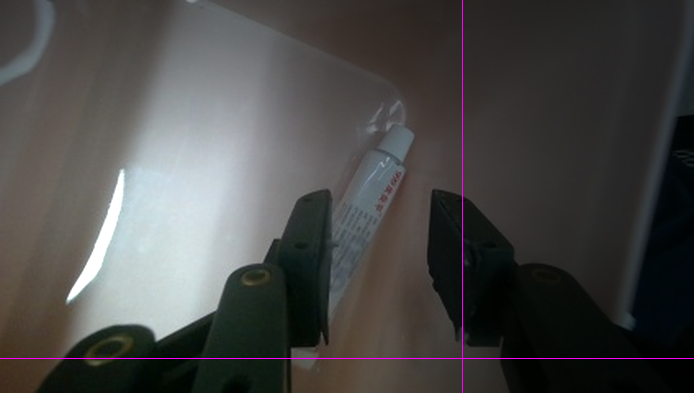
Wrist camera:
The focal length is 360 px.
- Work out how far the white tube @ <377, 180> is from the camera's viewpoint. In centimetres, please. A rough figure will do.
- Roughly 18 centimeters
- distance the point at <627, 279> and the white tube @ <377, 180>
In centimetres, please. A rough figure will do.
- Roughly 11 centimeters
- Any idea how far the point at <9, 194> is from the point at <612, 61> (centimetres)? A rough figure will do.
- Roughly 20 centimeters
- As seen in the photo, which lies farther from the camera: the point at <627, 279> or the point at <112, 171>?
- The point at <112, 171>
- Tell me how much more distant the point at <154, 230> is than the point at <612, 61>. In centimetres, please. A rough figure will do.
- Roughly 7 centimeters
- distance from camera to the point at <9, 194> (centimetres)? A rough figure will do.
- Roughly 13 centimeters
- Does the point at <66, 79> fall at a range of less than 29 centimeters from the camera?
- Yes
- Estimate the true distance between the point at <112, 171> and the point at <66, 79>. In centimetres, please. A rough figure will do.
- Roughly 4 centimeters
